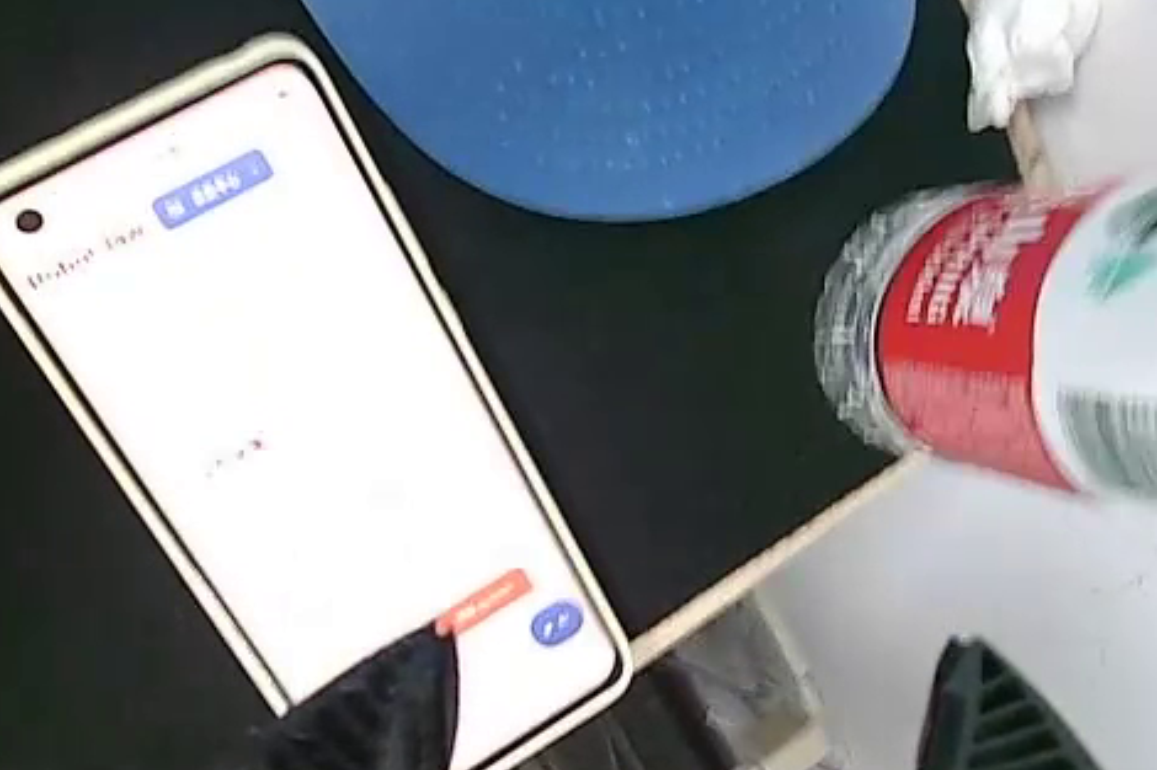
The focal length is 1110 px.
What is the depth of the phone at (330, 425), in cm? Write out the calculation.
True size: about 7.7 cm
Endpoints: (151, 527), (468, 347)
Apparent size = sqrt((468 - 151)^2 + (527 - 347)^2) = 365 px
Distance = focal length * true size / apparent size = 1110 * 7.7 / 365 = 23.4 cm
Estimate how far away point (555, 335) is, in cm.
26.1
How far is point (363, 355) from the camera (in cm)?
23.9
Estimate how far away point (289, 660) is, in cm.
24.8
